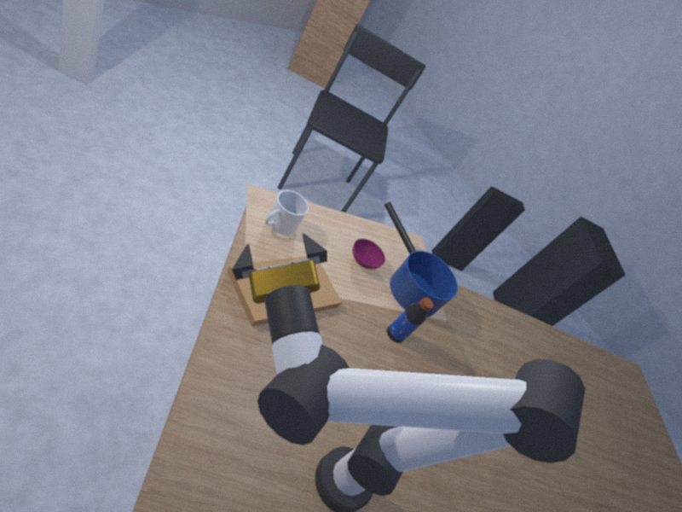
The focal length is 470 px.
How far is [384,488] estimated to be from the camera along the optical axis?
776 millimetres

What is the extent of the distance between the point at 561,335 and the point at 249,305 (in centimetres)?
111.1

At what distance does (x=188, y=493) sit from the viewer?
2.573 feet

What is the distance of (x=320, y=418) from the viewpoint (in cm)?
56.8

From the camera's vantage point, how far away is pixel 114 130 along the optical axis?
2335 millimetres

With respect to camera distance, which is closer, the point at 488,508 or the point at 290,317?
the point at 290,317

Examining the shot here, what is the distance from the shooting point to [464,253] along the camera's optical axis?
9.392ft

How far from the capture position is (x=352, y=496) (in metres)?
0.88

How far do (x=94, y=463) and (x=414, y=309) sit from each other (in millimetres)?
1078

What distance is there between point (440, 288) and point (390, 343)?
28.6cm

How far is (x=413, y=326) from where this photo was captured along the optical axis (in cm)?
116.9

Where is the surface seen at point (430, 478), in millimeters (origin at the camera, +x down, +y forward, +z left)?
(477, 1018, -193)

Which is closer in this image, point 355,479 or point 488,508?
point 355,479

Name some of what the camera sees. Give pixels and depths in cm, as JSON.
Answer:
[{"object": "pot", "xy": [422, 272], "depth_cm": 142.7}, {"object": "bowl", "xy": [367, 253], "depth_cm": 138.6}, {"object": "mug", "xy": [285, 218], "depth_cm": 123.8}, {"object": "bottle", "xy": [409, 320], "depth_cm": 116.2}]

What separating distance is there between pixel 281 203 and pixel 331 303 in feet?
1.07

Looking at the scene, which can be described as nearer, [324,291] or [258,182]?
[324,291]

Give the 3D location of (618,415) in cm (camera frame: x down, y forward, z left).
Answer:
(49.5, 147.2, -86.3)

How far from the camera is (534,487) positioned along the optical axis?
1135mm
